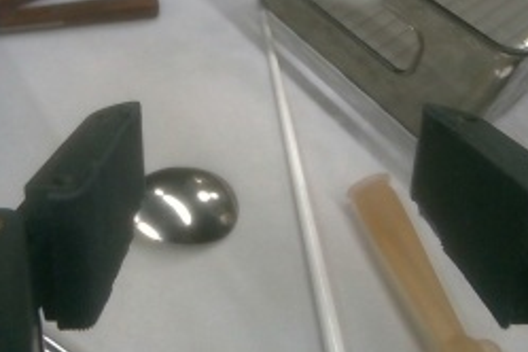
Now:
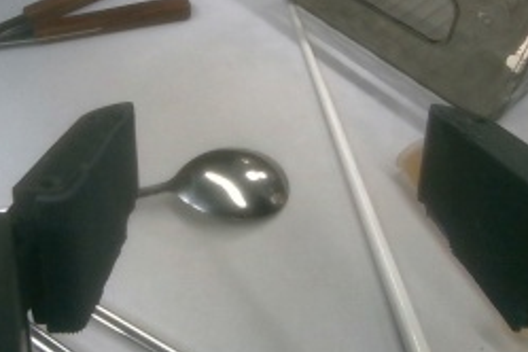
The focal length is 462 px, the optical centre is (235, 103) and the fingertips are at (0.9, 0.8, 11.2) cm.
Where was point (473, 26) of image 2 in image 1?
[437, 61]
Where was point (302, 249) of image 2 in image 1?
[244, 276]
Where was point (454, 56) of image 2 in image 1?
[418, 86]
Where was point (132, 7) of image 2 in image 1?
[98, 1]
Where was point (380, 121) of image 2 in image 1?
[338, 146]
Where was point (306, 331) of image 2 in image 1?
out of view
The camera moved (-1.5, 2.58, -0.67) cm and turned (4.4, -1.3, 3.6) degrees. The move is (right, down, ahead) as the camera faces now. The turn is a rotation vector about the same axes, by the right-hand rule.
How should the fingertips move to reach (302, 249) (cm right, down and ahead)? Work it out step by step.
Same point in image 1: (244, 276)
Lens distortion: small
Without the rotation = (244, 276) rotated by (-4.4, 1.3, -3.6) degrees = (267, 317)
Disparity in y = 317 − 249 = 68 px
Pixels from centre = 317 − 103 = 214 px
Depth = (focal length × move down − pixels from centre × move ahead) / disparity = (462 × 2.58 − 214 × (-0.67)) / 68 = (1191.96 − (-143.38)) / 68 = 1335.34 / 68 = 19.6 cm
Right of the camera = (x − centre x) × depth / focal length = (302 − 235) × 19.6 / 462 = 2.8 cm
Down from the camera = (y − centre y) × depth / focal length = (249 − 103) × 19.6 / 462 = 6.2 cm
Offset = (right, down, depth) − fingertips = (2.8, 6.2, 19.6) − (0.9, 0.8, 11.2) = (1.9, 5.4, 8.4) cm
If I closed now, would that point be between the fingertips? no
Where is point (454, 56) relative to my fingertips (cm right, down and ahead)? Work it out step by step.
Same point in image 1: (418, 86)
Lens distortion: small
Without the rotation = (418, 86) rotated by (-4.4, 1.3, -3.6) degrees = (430, 110)
Disparity in y = 110 − 56 = 54 px
Pixels from centre = 110 − 103 = 7 px
Depth = (focal length × move down − pixels from centre × move ahead) / disparity = (462 × 2.58 − 7 × (-0.67)) / 54 = (1191.96 − (-4.69)) / 54 = 1196.65 / 54 = 22.2 cm
Right of the camera = (x − centre x) × depth / focal length = (454 − 235) × 22.2 / 462 = 10.5 cm
Down from the camera = (y − centre y) × depth / focal length = (56 − 103) × 22.2 / 462 = -2.3 cm
Offset = (right, down, depth) − fingertips = (10.5, -2.3, 22.2) − (0.9, 0.8, 11.2) = (9.6, -3.1, 11.0) cm
If I closed now, would that point be between the fingertips? no
